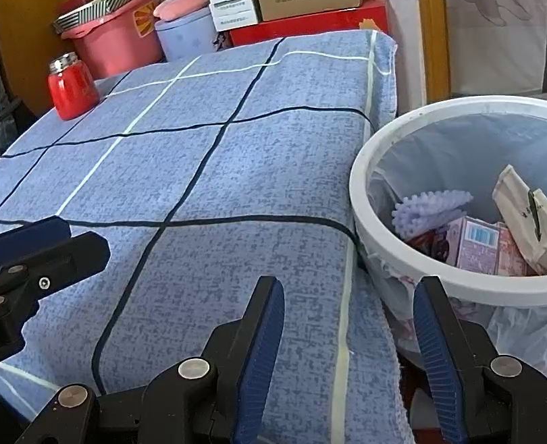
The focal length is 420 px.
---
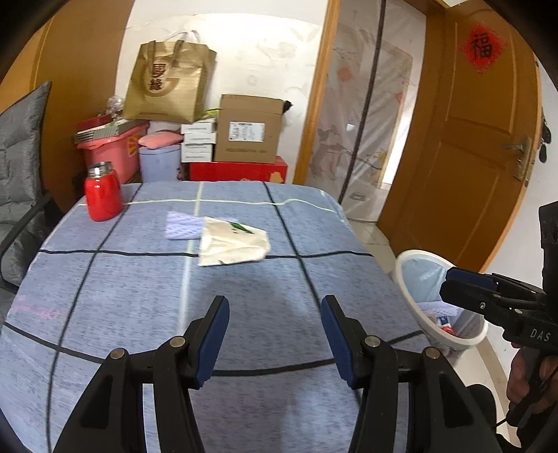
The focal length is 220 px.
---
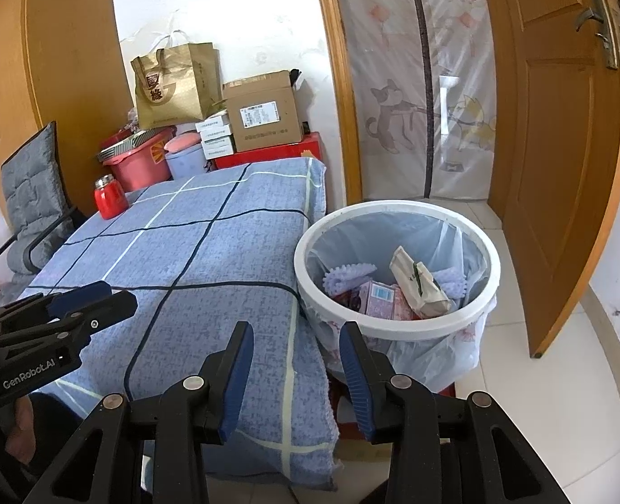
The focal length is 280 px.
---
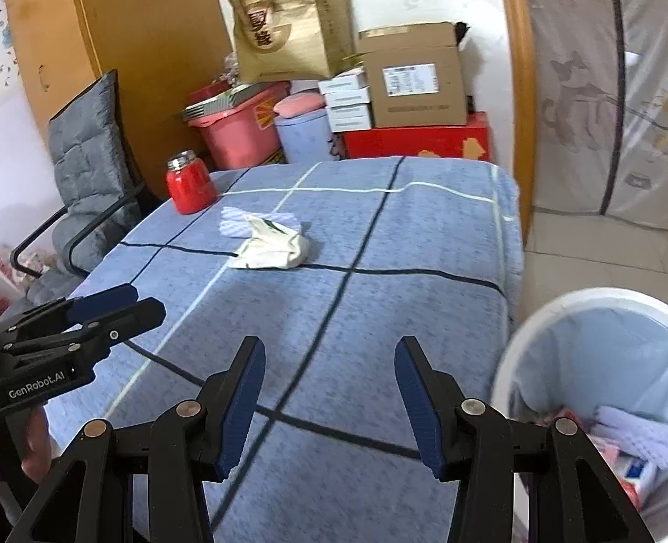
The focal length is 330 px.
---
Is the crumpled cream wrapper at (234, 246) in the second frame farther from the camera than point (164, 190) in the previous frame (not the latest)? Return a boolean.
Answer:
false
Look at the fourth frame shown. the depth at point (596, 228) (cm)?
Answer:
101.6 cm
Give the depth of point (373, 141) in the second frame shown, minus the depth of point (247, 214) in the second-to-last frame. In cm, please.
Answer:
81.2 cm
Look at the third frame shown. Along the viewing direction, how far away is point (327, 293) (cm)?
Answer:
33.8 cm
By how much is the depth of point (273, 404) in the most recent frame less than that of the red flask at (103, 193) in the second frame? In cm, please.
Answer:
6.2 cm
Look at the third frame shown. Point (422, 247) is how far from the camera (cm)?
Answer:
39.1 cm
